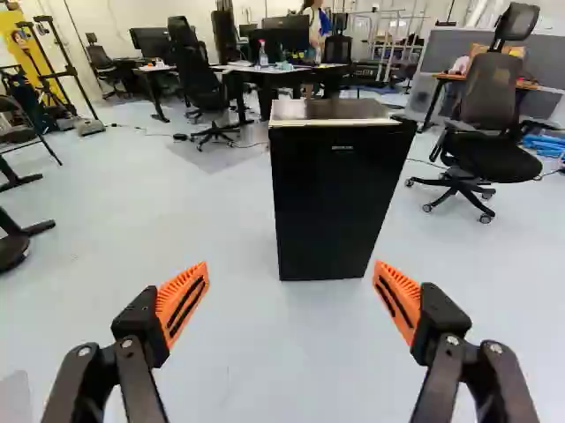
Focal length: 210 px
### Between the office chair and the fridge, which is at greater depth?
the office chair

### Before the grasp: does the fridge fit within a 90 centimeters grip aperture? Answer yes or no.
yes

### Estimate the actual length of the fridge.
around 84.3 centimeters

